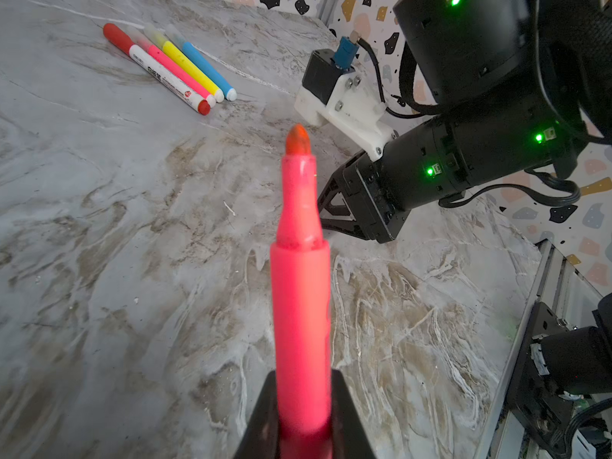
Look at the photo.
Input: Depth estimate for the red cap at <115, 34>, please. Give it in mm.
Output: It's 313 mm away.
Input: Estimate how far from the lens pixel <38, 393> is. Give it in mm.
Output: Depth: 145 mm.
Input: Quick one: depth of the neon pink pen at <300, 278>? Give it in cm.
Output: The camera is 5.7 cm from the neon pink pen at <300, 278>.
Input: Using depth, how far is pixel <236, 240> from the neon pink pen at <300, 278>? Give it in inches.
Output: About 7.9 in.
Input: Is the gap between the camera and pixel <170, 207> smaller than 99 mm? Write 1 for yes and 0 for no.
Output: 0
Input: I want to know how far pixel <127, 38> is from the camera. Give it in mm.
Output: Estimated at 316 mm.
